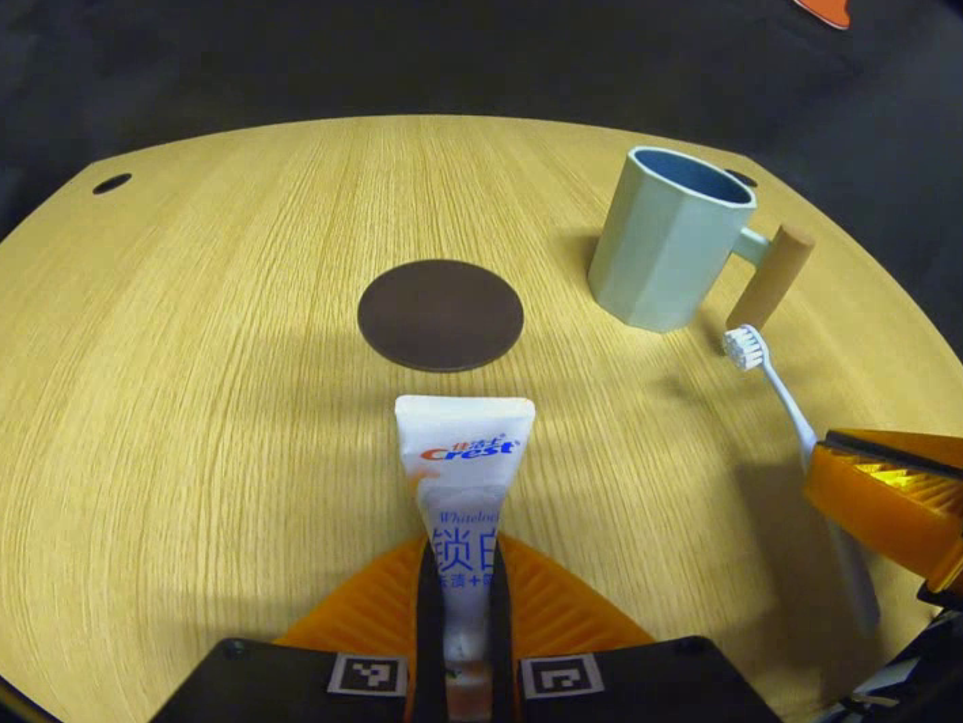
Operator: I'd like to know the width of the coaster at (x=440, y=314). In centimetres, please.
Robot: approx. 8.8 cm
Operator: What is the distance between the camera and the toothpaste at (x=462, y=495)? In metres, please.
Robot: approx. 0.133 m
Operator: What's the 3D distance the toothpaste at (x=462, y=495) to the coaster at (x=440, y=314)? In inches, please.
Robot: approx. 4.8 in
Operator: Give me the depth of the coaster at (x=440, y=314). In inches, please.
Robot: approx. 8.9 in
